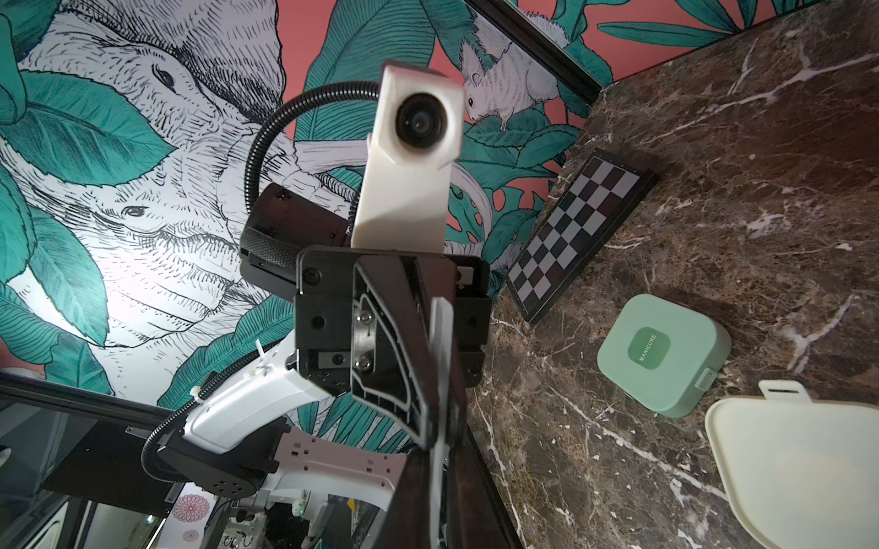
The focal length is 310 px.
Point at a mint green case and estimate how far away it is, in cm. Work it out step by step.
Pixel: (664, 351)
Opposite edges: (636, 400), (688, 309)
Apparent size = √((688 - 636)² + (400 - 309)²) = 105 px
Actual size ≈ 10.5 cm
Depth = focal length · actual size / apparent size = 310 · 10.5 / 105 = 31.0 cm
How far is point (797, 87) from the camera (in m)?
0.33
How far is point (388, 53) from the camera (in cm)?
59.6
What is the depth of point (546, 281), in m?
0.54
